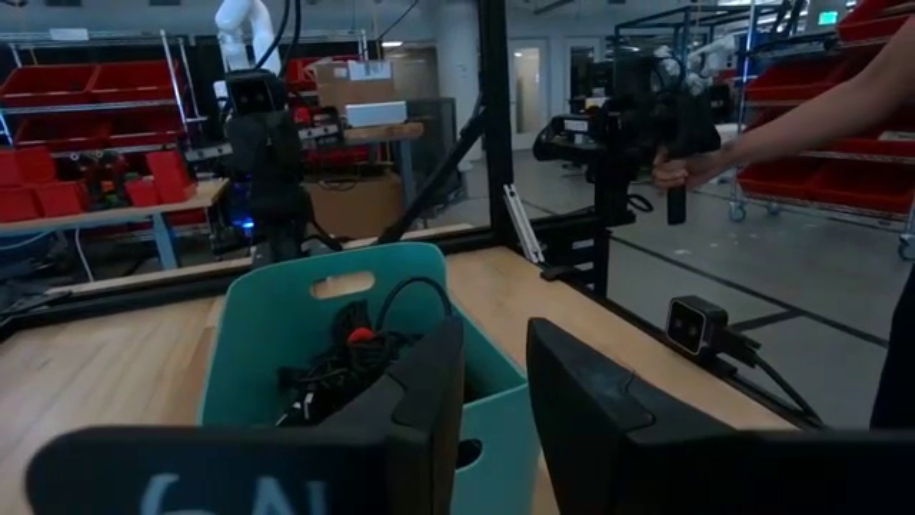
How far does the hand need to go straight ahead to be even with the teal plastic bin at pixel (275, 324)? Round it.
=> 0.28 metres
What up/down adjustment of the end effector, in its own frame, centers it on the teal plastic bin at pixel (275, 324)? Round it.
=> down by 0.14 metres
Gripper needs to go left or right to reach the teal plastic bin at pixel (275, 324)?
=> left
